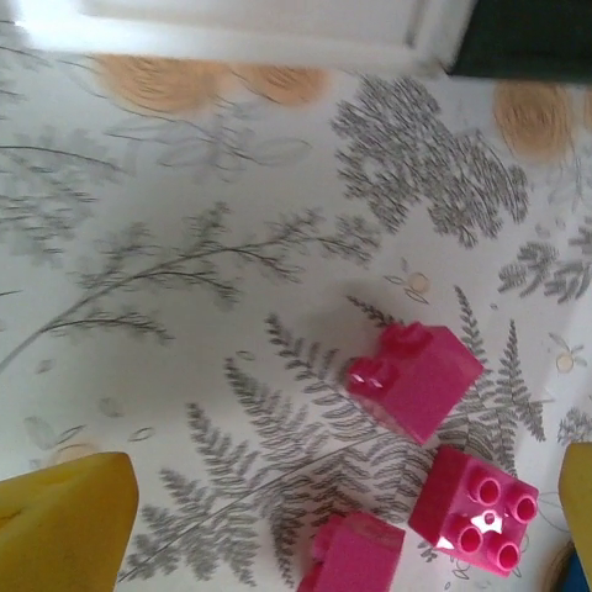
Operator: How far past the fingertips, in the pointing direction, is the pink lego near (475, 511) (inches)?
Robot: Around 1.6 inches.
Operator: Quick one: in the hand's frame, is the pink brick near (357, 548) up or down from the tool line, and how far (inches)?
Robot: 2.0 inches down.
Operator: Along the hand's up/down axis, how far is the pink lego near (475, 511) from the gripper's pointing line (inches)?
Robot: 2.4 inches down.
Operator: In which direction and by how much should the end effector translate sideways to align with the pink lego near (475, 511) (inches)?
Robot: 1.7 inches to the right.
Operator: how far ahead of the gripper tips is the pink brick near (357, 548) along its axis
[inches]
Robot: Around 0.8 inches.
